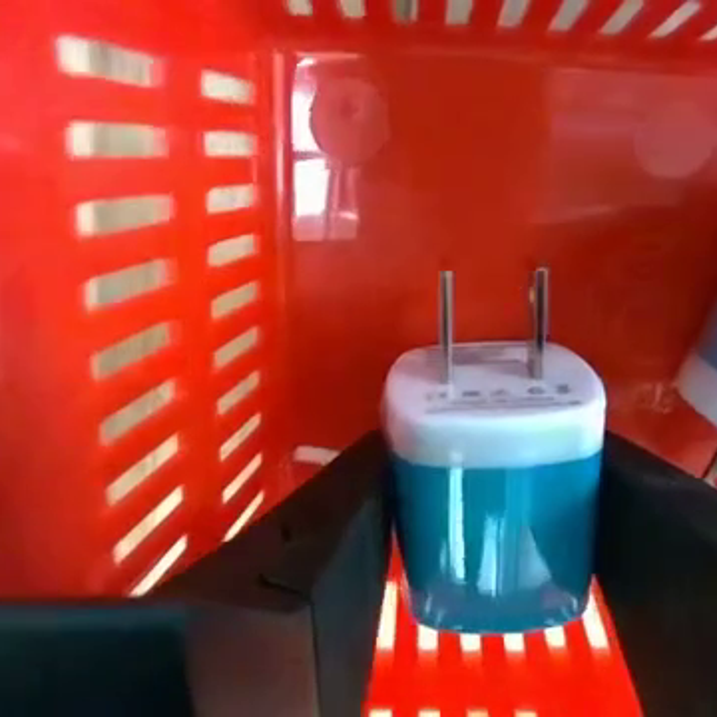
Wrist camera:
Query: Because of the teal-and-white plug block at (494, 508), which side of the frame is the risky lane, left or right?
Result: right
Query: Which way should the teal-and-white plug block at (494, 508) slide to reach the nearer side edge of the photo, left or right?
Result: right
Query: Which border of the image, left or right, is nearer to the red tray at (102, 299)?
Result: left
Query: After a horizontal flip of this frame, like a selfie preview, where would the red tray at (102, 299) appear: right or left?
Result: right
